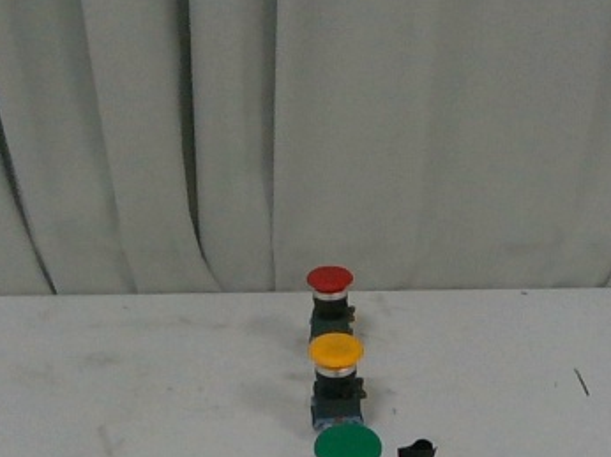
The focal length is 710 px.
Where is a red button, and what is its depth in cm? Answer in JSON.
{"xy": [327, 279], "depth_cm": 57.6}
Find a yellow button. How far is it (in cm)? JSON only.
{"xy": [336, 350], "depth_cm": 48.6}
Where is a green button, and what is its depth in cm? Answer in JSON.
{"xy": [346, 447], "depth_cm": 39.6}
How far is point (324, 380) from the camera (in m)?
0.49
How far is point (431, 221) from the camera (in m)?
0.66
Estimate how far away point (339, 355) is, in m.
0.48
